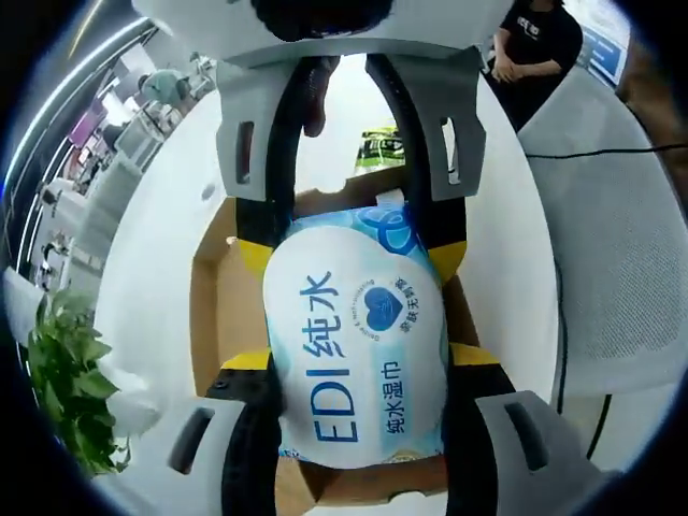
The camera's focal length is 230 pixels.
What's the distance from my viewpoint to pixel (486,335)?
0.207 m.
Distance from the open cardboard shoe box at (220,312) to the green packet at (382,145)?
0.344 m.
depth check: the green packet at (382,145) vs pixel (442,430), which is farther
The green packet at (382,145).
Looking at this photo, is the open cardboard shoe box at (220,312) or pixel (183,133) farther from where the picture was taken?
Pixel (183,133).
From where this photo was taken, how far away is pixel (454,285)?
0.160 m.
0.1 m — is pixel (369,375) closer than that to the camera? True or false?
True.
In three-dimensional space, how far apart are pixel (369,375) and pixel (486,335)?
0.197 m.
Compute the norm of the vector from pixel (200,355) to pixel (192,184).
0.400 m.
